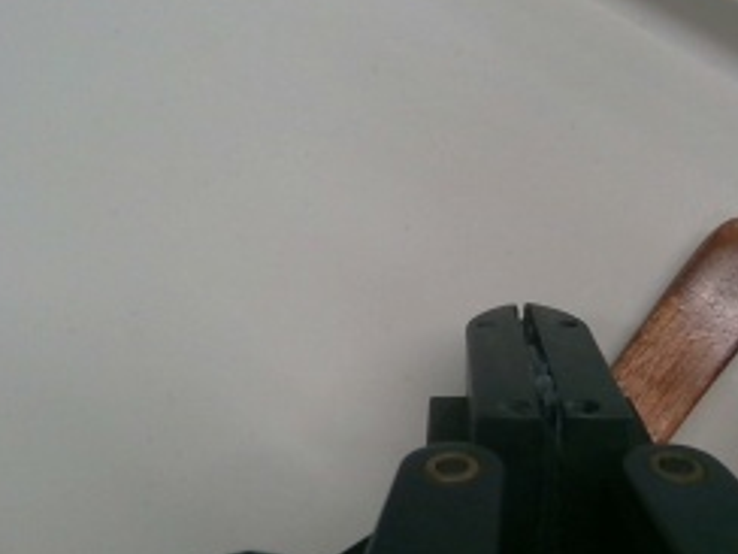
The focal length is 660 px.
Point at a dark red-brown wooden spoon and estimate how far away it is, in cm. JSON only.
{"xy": [706, 325], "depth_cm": 11.3}
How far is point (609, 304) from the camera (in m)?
0.122
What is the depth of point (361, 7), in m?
0.146
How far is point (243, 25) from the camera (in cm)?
14.6
